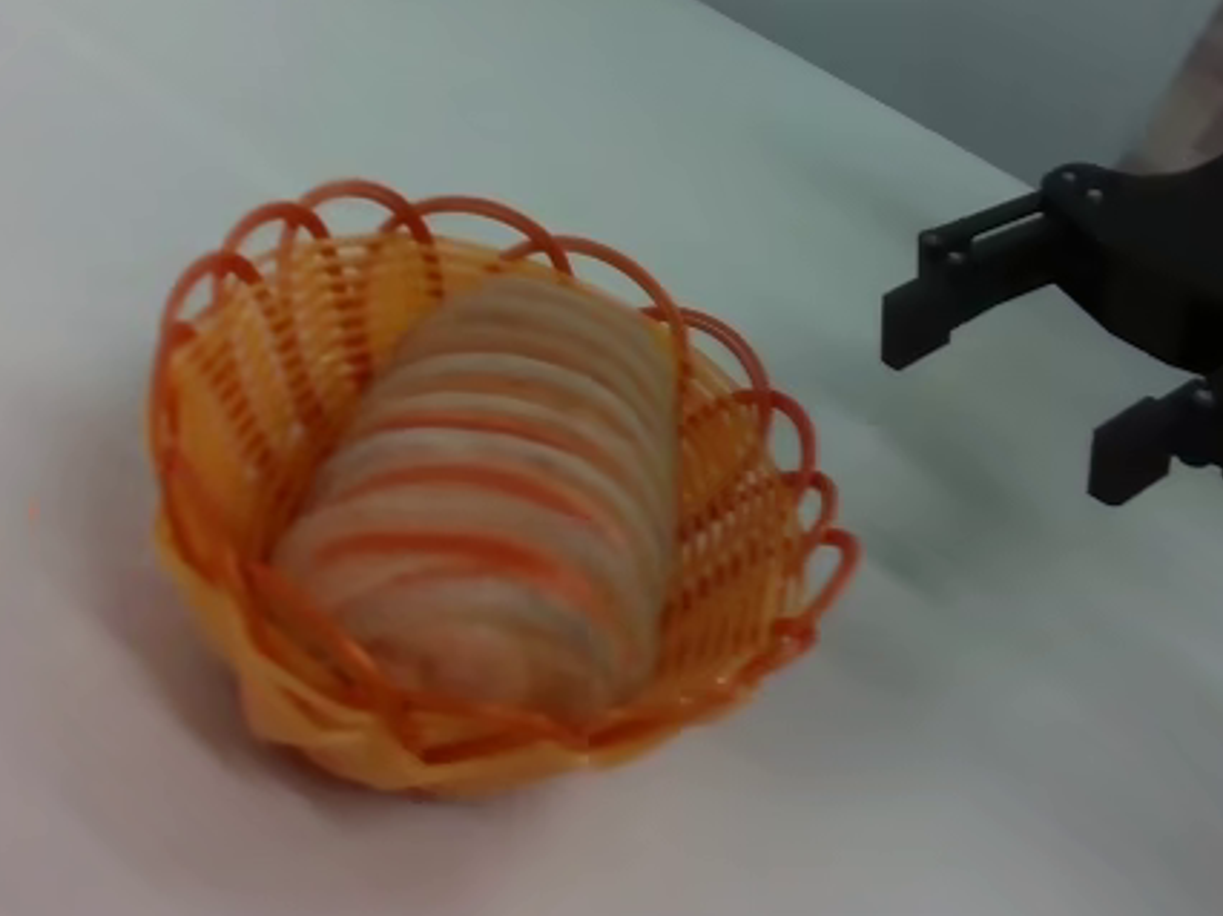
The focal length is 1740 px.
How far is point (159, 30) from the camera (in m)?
0.55
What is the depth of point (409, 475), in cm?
30.2
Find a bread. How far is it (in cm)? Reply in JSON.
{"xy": [478, 532], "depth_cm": 29.0}
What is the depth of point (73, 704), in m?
0.29
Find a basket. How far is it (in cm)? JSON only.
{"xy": [282, 325], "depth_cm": 35.3}
